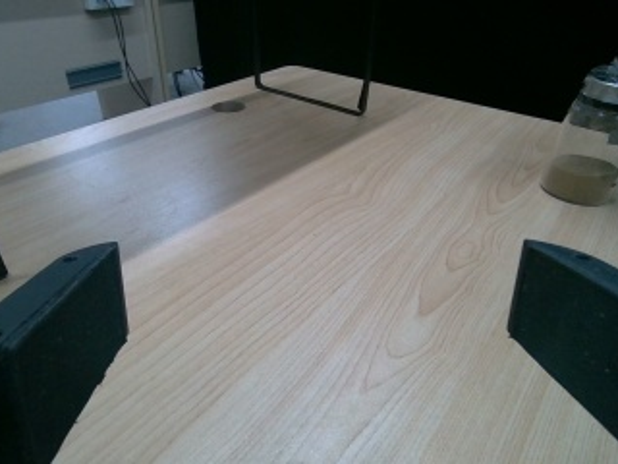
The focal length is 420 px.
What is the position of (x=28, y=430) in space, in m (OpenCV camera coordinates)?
(-0.041, 0.029, 0.058)

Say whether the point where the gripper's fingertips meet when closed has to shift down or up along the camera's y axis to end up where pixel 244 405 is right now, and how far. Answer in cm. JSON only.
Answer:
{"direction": "down", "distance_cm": 10.3}

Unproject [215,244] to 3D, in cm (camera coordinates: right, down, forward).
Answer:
(-9.2, 1.2, 40.4)

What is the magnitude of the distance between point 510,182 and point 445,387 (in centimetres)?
35.3

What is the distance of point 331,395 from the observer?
27.8 centimetres

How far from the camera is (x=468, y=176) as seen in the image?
56.2 centimetres

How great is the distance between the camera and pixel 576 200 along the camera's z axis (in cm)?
51.2

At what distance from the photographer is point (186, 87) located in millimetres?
1973

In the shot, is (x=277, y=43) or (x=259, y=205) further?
(x=277, y=43)

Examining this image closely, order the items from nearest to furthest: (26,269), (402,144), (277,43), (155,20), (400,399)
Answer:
1. (400,399)
2. (26,269)
3. (402,144)
4. (277,43)
5. (155,20)

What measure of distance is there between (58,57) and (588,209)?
1704mm

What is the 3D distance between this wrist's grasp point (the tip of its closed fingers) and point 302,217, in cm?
34.1

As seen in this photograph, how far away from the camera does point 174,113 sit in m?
0.708

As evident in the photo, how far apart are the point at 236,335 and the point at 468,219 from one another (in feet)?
0.960

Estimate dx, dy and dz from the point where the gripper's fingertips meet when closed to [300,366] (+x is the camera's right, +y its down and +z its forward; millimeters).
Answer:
(-6, 87, 181)

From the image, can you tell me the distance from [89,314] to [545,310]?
0.315ft

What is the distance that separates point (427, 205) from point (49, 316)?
46.5 centimetres

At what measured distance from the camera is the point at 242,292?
1.153 ft

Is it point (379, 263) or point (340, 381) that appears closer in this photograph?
point (340, 381)

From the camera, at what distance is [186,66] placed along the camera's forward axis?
1911mm

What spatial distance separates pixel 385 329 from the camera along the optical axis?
33.1cm

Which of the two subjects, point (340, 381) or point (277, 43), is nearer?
point (340, 381)

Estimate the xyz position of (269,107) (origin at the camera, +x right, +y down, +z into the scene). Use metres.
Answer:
(-0.073, -0.225, 0.755)

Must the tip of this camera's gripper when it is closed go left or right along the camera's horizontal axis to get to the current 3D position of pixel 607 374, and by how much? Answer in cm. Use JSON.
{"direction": "right", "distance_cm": 5.7}

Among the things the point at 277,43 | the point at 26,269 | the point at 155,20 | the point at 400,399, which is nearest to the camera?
the point at 400,399

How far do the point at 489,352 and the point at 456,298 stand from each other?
0.058 meters

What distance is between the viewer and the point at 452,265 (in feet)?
1.322
